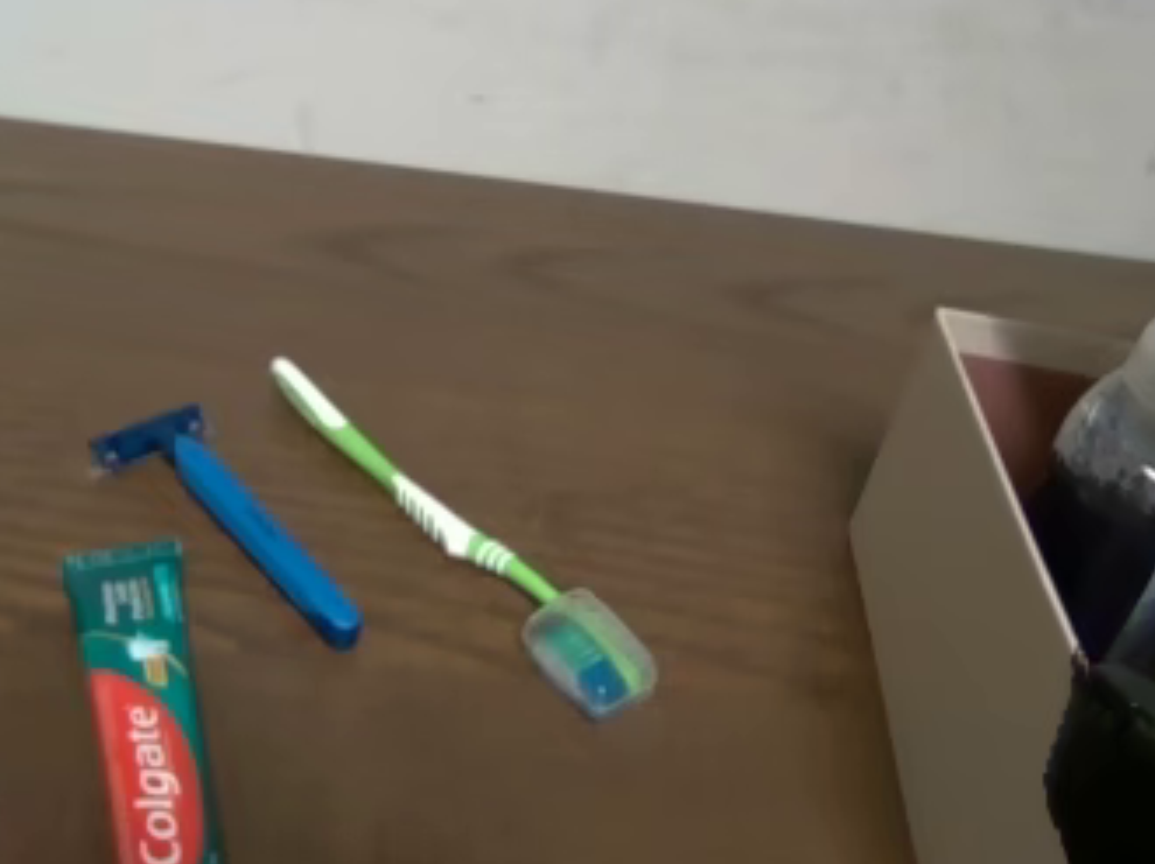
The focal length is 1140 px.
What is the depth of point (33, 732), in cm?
28.5
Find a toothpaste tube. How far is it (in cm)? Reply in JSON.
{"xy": [120, 582], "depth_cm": 31.9}
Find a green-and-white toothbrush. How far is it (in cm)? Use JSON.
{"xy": [596, 662], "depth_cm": 31.6}
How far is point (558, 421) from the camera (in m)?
0.43
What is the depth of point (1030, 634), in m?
0.26
